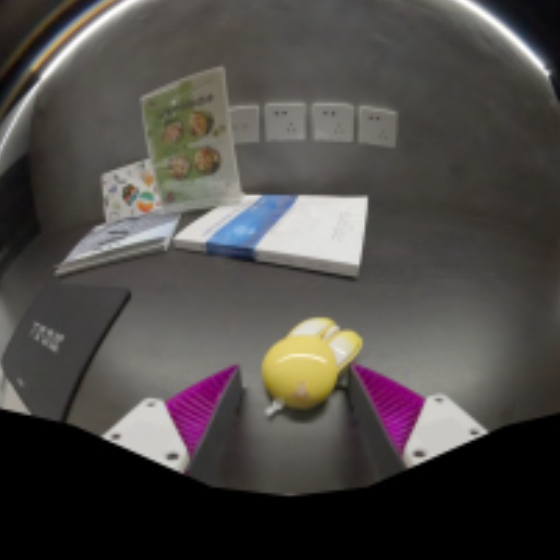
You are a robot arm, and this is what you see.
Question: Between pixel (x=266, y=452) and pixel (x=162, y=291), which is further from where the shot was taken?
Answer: pixel (x=162, y=291)

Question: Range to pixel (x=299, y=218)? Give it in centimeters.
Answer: roughly 40.7 centimetres

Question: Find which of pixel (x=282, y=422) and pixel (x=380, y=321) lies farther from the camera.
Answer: pixel (x=380, y=321)

